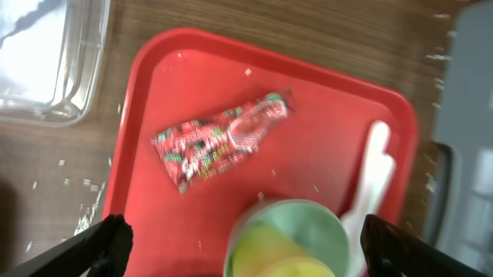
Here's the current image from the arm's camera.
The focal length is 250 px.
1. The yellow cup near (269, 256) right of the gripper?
yes
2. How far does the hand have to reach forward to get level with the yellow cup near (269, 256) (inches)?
2.1
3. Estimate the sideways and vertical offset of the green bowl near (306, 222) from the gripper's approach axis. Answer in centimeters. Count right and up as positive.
[5.6, -9.9]
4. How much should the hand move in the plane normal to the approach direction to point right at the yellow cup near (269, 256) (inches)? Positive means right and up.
[0.7, -3.2]
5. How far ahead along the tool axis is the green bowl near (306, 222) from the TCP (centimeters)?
10.2
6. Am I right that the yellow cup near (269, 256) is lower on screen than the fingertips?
yes
